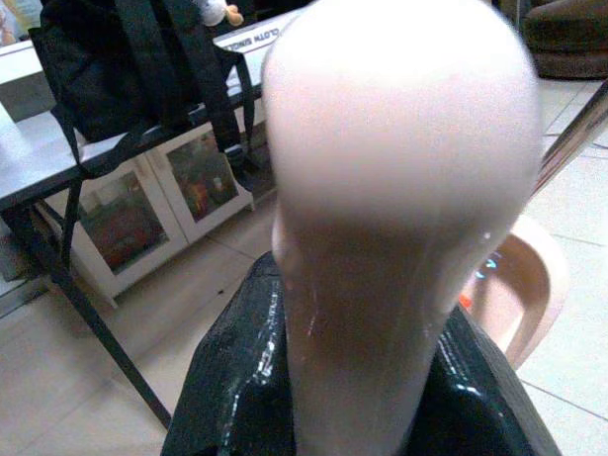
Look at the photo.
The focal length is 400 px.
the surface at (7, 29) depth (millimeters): 1169
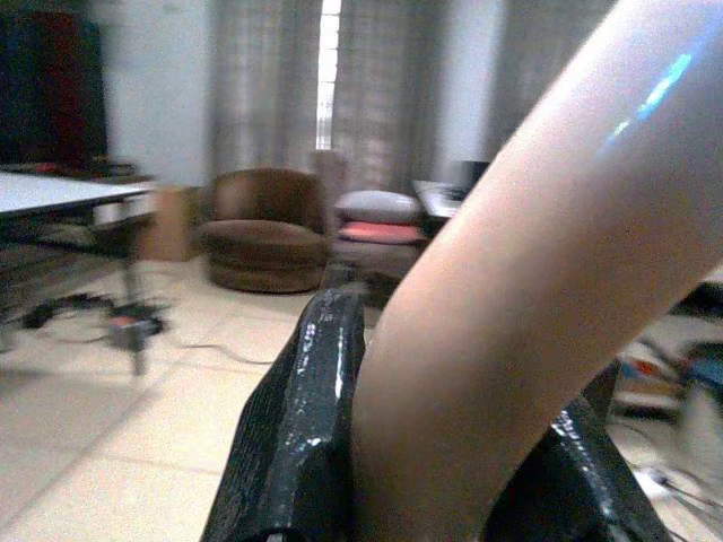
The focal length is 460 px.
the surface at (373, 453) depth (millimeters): 59
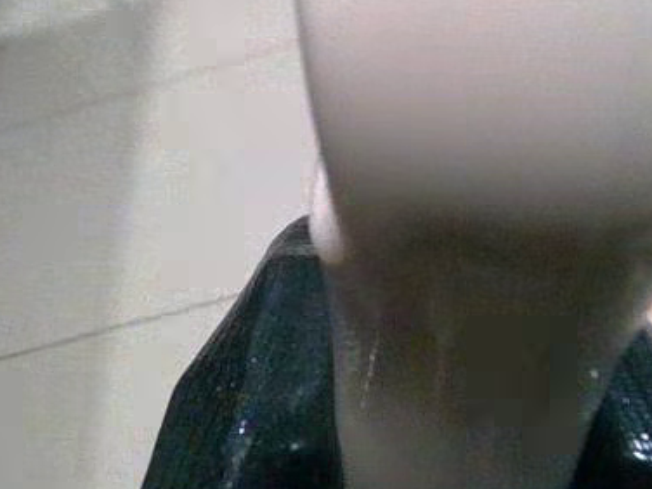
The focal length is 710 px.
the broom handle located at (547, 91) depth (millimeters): 49
